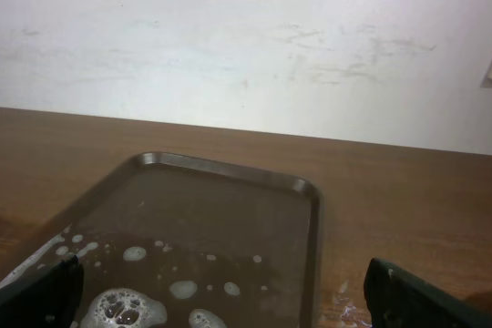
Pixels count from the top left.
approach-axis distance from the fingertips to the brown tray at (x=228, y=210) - 25.7 cm
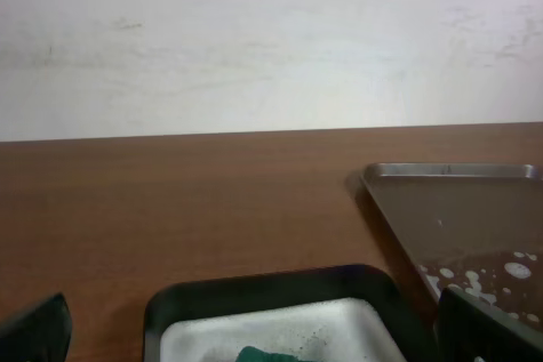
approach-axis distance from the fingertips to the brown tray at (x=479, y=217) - 30.4 cm
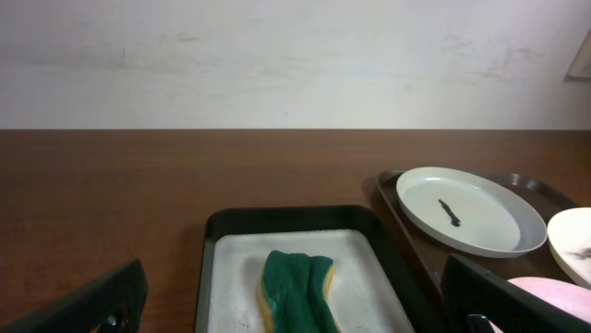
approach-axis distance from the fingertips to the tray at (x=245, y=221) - 20.7 cm
